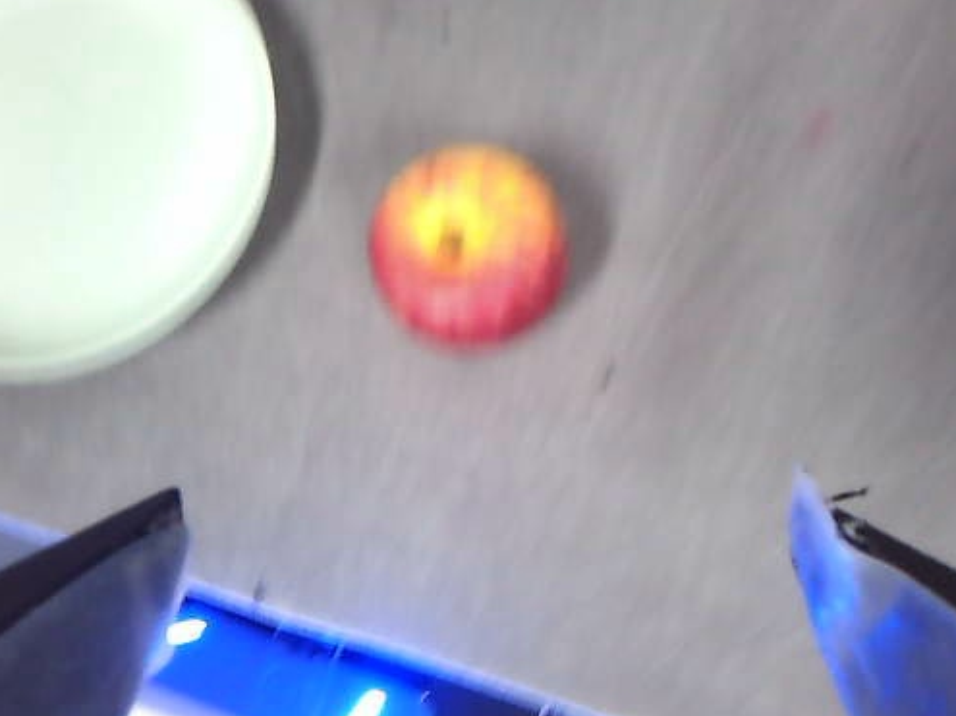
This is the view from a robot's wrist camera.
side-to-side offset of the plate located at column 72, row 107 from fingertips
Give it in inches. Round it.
7 in to the left.
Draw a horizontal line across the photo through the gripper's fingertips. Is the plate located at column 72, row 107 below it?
No.
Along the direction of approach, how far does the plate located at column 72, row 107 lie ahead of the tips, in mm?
268 mm.
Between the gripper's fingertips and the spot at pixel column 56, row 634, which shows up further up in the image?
The gripper's fingertips.
